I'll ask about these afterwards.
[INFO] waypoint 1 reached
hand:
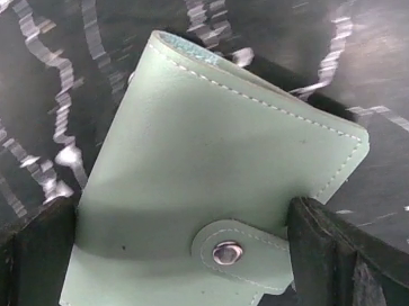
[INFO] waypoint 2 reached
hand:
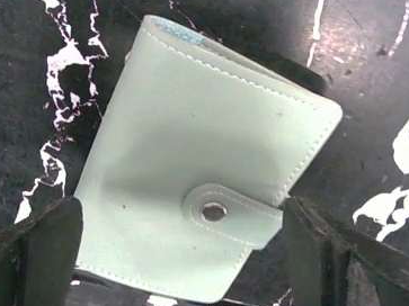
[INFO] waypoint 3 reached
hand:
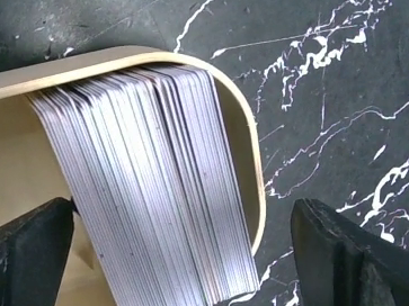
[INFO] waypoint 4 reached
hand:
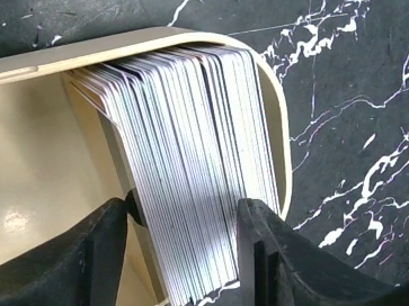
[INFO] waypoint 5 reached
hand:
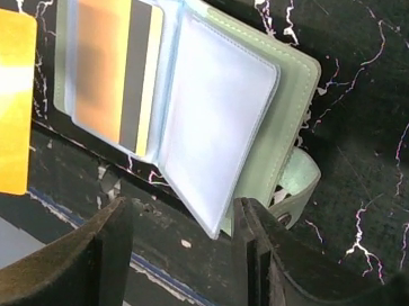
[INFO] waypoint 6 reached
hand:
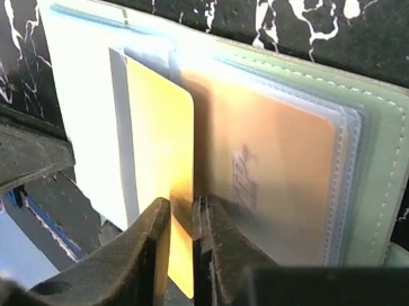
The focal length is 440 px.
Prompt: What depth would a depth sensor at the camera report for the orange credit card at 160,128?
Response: 15 centimeters.

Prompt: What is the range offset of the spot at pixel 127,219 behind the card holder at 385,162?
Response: 10 centimeters.

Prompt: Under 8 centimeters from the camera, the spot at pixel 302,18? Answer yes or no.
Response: No.

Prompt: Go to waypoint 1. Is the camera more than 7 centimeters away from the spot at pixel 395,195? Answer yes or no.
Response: Yes.

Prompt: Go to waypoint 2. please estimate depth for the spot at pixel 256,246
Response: 18 centimeters.

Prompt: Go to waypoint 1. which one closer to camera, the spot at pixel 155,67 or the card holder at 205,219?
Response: The spot at pixel 155,67.

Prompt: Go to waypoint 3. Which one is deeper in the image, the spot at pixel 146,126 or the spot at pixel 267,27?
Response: The spot at pixel 267,27.

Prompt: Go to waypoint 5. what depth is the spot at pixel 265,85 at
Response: 18 centimeters.

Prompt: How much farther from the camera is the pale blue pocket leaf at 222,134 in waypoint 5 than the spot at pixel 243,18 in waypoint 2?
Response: 6 centimeters.

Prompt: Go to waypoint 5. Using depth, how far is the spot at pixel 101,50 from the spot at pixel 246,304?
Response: 16 centimeters.

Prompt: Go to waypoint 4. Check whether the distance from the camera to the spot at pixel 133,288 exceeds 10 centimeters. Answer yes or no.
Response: Yes.

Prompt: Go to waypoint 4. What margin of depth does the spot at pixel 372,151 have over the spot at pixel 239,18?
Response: 6 centimeters.

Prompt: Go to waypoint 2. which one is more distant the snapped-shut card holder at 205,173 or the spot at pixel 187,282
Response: The spot at pixel 187,282.

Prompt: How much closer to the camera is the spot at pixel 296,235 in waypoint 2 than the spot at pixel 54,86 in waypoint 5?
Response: 17 centimeters.

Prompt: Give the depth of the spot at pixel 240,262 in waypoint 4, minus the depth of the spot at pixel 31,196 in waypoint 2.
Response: -6 centimeters.

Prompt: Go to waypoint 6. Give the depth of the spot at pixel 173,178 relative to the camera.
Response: 15 centimeters.

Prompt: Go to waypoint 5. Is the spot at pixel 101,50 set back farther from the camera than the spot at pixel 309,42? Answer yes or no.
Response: Yes.

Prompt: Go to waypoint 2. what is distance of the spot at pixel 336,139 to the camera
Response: 17 centimeters.

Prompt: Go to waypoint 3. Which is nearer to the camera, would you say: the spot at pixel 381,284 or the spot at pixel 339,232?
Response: The spot at pixel 381,284.

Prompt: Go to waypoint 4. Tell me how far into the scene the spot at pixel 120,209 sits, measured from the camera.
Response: 13 centimeters.

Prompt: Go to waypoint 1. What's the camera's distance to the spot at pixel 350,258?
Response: 9 centimeters.

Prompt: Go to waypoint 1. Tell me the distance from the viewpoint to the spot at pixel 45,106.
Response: 15 centimeters.

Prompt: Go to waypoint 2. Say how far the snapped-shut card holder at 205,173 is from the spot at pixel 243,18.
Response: 6 centimeters.

